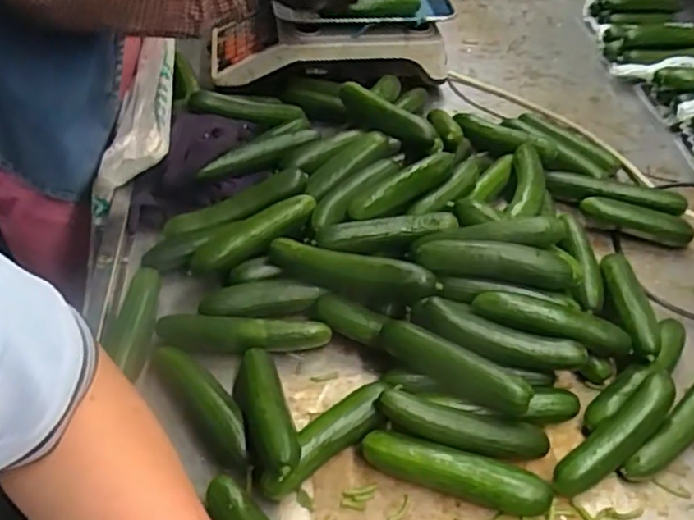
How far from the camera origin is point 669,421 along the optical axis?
48.2cm

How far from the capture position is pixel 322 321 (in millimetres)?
558

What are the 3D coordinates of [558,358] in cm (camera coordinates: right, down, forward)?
(17.2, 8.1, 50.2)

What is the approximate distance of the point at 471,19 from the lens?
1.096 metres

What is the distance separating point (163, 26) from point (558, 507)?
576 millimetres

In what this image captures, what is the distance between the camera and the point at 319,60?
81.8 cm

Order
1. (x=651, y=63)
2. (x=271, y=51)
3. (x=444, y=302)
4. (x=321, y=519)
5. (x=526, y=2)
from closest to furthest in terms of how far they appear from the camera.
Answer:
(x=321, y=519), (x=444, y=302), (x=271, y=51), (x=651, y=63), (x=526, y=2)

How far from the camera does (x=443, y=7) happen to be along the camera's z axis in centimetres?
80.5

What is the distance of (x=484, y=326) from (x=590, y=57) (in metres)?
0.626

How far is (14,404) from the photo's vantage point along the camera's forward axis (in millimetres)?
282

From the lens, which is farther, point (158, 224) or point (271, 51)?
point (271, 51)

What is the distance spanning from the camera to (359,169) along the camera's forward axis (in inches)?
26.29

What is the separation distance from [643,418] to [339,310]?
25.7 centimetres

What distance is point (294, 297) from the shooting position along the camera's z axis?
22.43 inches

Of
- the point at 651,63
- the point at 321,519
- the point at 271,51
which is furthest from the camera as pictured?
the point at 651,63

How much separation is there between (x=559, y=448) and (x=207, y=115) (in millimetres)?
520

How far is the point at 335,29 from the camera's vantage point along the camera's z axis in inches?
31.03

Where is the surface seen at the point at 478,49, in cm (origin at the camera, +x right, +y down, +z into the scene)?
(20.5, -32.9, 97.0)

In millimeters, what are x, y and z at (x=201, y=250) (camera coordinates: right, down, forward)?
(-136, -9, 591)

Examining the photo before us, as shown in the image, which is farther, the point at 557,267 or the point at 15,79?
the point at 15,79

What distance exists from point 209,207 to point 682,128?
59.9 centimetres

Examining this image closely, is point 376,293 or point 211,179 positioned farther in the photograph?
point 211,179

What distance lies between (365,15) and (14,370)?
0.630 meters
